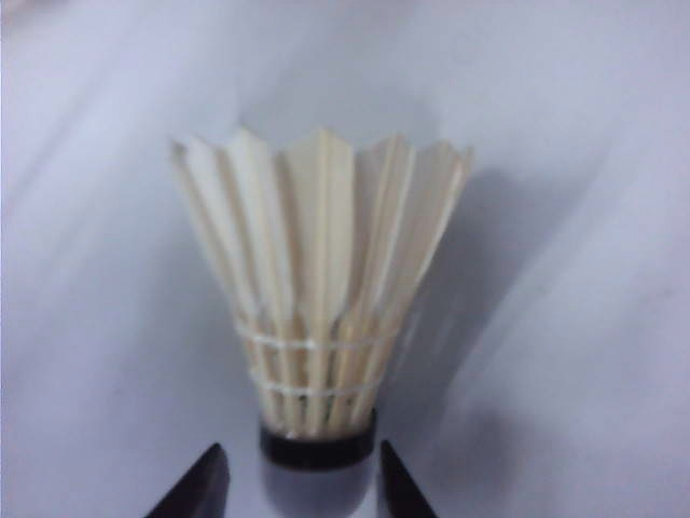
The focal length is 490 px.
**From the jaws, how far left or right is the shuttlecock?**
0.3 centimetres to the right

**how far in front of the tool tip is the shuttlecock, along the approach**
Around 1.5 centimetres

